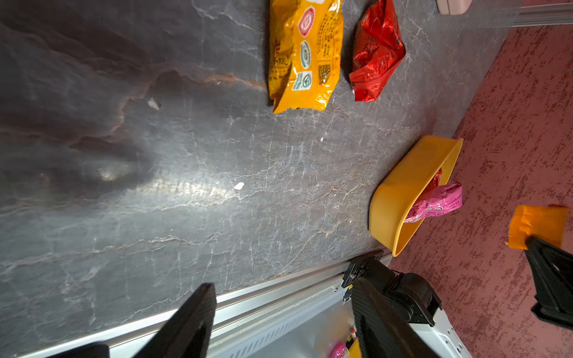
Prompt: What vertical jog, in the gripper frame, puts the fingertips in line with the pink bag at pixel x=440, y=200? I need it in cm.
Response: 9.1 cm down.

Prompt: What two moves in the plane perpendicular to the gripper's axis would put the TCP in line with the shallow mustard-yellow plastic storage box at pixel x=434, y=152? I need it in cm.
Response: 28.0 cm right, then 4.1 cm down.

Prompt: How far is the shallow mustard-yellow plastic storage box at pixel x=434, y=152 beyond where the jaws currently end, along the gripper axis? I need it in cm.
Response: 29.0 cm.

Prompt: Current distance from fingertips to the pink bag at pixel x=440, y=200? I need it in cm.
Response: 34.5 cm.

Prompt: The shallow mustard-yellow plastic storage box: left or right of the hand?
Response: Right.

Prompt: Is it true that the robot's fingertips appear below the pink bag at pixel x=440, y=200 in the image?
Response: Yes.

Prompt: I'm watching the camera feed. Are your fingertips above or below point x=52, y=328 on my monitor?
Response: Above.

